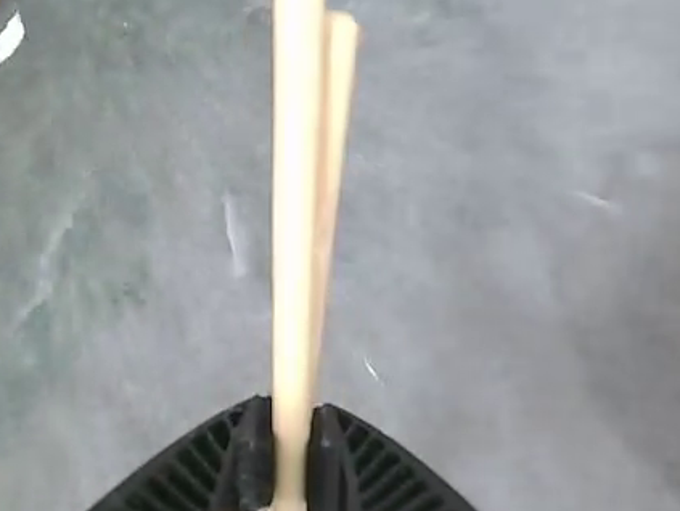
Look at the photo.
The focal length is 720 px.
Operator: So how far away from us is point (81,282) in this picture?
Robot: 18.8 cm
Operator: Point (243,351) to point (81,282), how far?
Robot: 4.5 cm
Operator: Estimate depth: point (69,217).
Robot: 18.3 cm
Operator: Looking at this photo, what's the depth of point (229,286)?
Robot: 19.0 cm
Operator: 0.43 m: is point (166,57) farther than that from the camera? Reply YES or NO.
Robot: NO
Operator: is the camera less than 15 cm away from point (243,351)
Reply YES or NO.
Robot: NO
